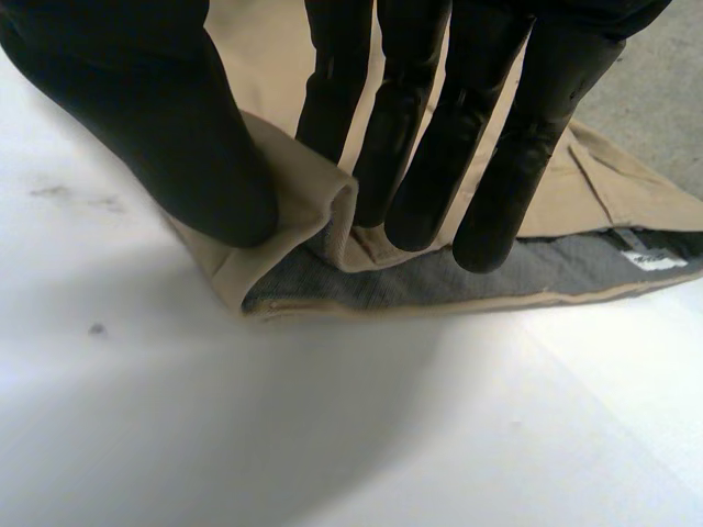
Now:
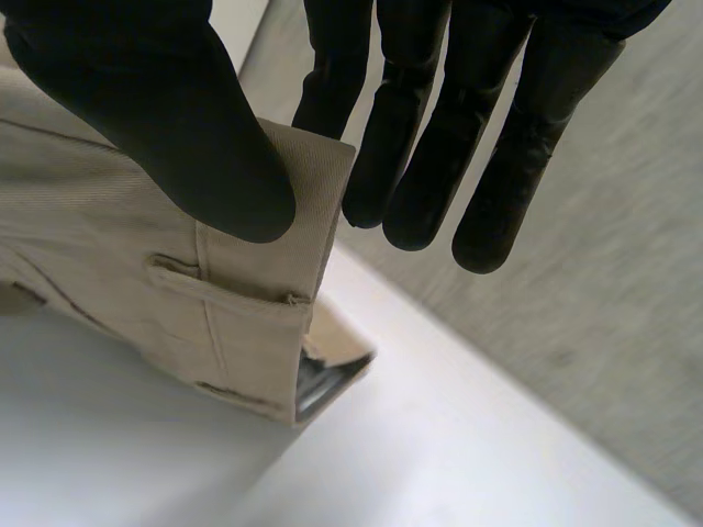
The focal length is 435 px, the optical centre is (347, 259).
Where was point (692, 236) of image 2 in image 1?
out of view
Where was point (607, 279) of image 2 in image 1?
out of view
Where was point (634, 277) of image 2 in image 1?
out of view
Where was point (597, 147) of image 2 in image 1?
out of view
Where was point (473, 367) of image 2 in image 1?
out of view
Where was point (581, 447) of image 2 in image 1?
out of view
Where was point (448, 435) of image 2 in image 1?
out of view
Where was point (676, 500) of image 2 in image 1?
out of view
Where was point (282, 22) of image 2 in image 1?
out of view
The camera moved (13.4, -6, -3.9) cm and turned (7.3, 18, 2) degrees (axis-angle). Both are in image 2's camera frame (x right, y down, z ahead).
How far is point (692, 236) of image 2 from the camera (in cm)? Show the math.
Same point in image 1: out of view, so can't triangulate
Depth: about 51.4 cm
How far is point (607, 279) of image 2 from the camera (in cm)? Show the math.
Same point in image 1: out of view, so can't triangulate
Depth: about 56.4 cm
